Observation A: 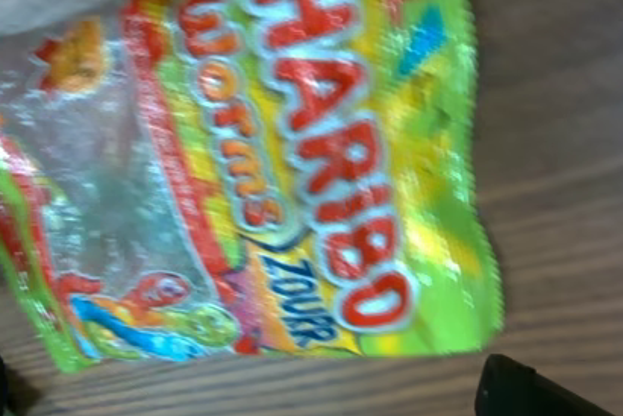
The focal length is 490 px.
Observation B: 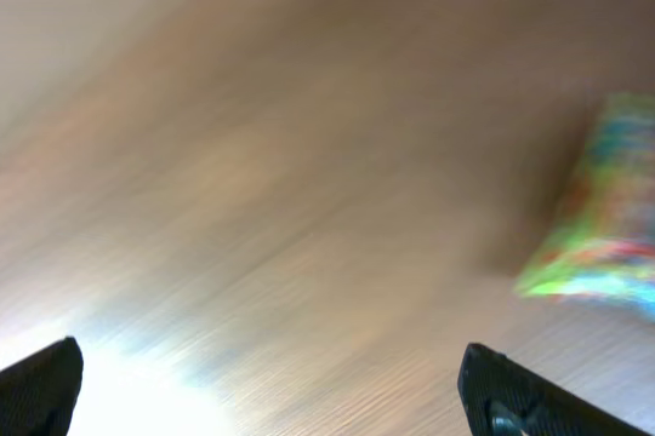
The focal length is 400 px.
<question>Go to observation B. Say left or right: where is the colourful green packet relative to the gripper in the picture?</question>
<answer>right</answer>
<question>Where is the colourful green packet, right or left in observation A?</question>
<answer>left</answer>
